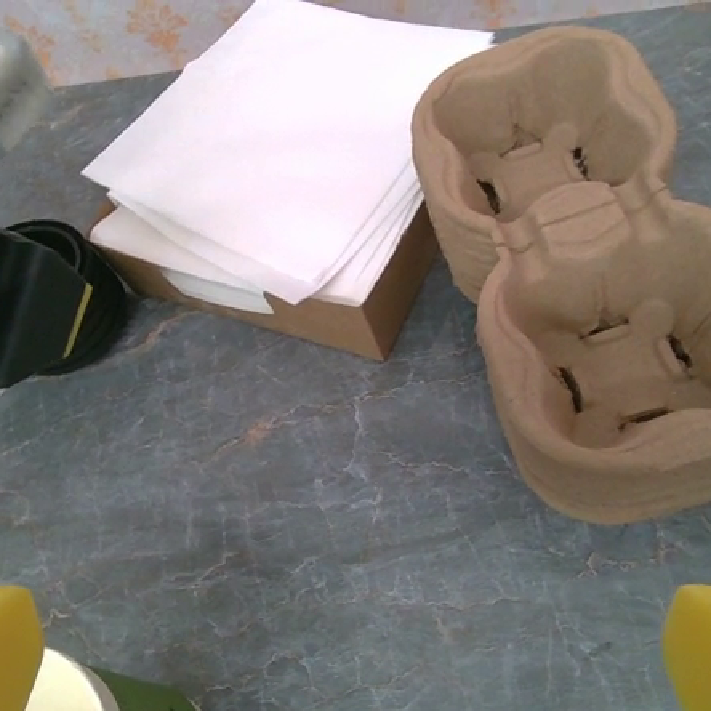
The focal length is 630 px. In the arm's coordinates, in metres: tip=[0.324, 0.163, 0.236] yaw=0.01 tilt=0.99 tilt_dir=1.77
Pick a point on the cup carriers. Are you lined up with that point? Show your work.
Cup carriers: at (631, 353)
Spot straight below the gripper: (484, 688)
Error right in the picture: about 0.079 m
Error up in the picture: about 0.123 m
Picture right, in the arm's axes = (cos(yaw), sin(yaw)) = (cos(0.01), sin(0.01)) = (1.000, 0.010)
Picture up, in the arm's axes = (-sin(yaw), cos(yaw)) = (-0.010, 1.000)
Move = error right * picture right + error up * picture up = 0.079 * (1.000, 0.010) + 0.123 * (-0.010, 1.000) = (0.078, 0.124) m
Target = tip + move = (0.324, 0.163) + (0.078, 0.124) = (0.402, 0.287) m
Distance to move = sqrt(0.078^2 + 0.124^2) = 0.146 m
Lined up (within 0.02 m)? 0.146 >= 0.02, so no
